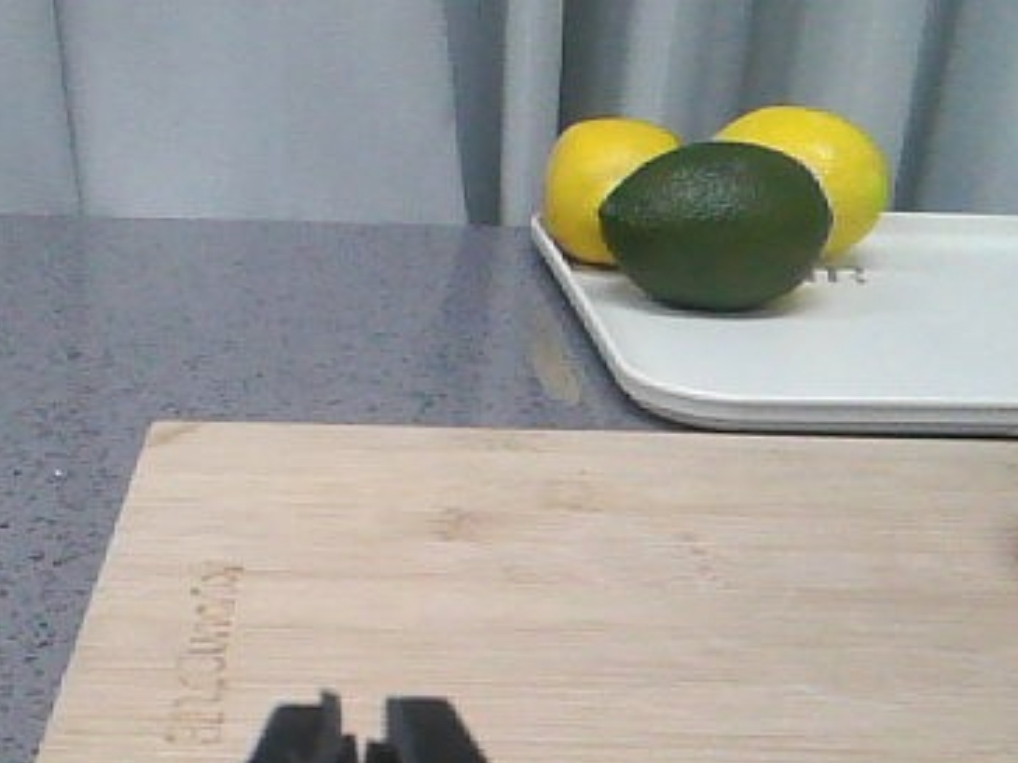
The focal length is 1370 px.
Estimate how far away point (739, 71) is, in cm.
71.7
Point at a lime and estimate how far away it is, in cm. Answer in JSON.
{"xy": [714, 224], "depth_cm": 51.4}
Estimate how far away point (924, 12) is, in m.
0.678
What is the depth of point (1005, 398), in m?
0.464
